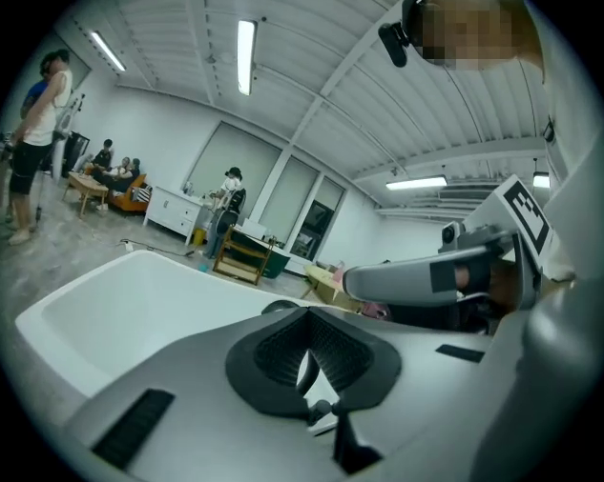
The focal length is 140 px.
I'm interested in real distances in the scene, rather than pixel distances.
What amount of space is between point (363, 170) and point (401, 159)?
3.203 ft

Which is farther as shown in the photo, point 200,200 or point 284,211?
point 284,211

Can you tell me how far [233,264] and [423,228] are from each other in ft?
13.203

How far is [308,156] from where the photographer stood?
9.866 feet

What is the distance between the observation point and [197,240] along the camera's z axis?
227.6 centimetres

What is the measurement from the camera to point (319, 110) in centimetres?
174.8

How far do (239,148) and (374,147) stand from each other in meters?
2.626

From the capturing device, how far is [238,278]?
1898 millimetres

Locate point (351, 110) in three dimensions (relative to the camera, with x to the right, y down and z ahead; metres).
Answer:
(0.684, -1.810, 1.521)

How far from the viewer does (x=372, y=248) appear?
3.987 meters

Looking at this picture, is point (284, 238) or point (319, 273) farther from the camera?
point (284, 238)

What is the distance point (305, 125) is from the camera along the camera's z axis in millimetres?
2178

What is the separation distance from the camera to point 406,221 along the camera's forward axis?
326.3cm

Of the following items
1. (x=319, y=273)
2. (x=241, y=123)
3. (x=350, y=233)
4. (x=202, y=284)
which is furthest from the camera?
(x=350, y=233)

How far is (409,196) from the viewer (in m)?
2.770

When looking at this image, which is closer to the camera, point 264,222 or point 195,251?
point 195,251

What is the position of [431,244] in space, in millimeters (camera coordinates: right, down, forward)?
(2882, 82, 2553)

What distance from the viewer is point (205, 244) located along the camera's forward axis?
8.228ft

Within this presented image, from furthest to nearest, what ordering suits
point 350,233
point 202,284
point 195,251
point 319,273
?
point 350,233 > point 195,251 > point 319,273 > point 202,284

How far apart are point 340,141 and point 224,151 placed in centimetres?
230.1

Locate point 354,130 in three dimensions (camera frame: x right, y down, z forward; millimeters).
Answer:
(832, -1757, 1877)

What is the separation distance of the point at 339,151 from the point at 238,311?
10.167 feet

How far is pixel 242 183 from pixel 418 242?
4154 millimetres
